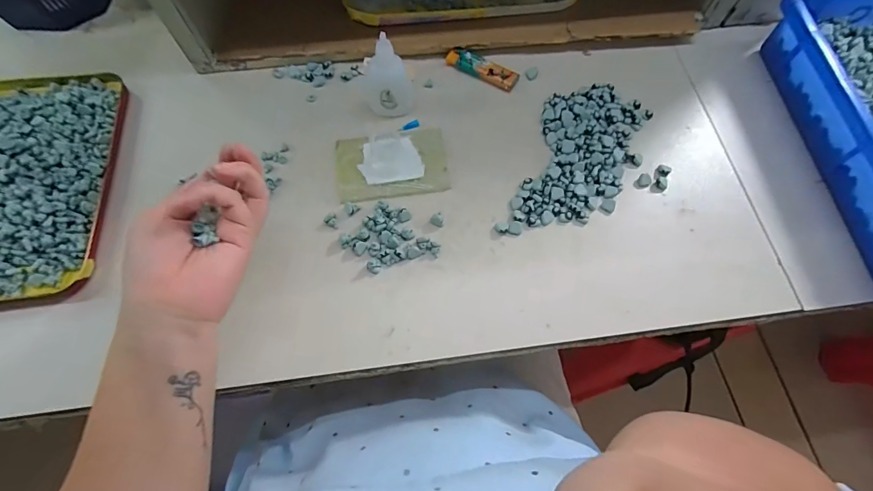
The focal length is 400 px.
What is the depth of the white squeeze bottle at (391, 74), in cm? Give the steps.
Endpoints: (379, 32), (410, 111)
Real size ≈ 8.0 cm
Size in the image = √((410 - 379)² + (111 - 32)²) = 85 px
Depth = focal length · real size / size in the image = 400 · 8.0 / 85 = 37.6 cm
